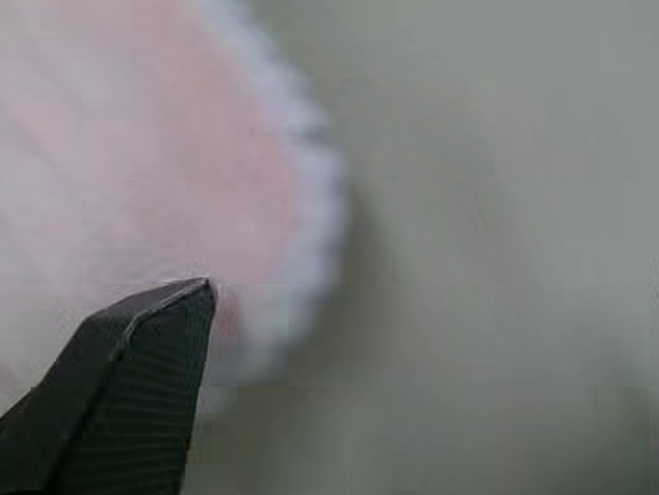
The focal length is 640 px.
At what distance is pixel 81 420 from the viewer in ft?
0.209

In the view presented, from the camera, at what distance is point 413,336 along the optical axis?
143 mm

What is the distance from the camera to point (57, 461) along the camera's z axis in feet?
0.199

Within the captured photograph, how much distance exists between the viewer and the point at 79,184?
0.434 ft

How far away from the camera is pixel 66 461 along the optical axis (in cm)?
6.1

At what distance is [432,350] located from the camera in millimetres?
145

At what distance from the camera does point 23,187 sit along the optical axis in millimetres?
130

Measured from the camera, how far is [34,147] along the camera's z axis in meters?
0.134
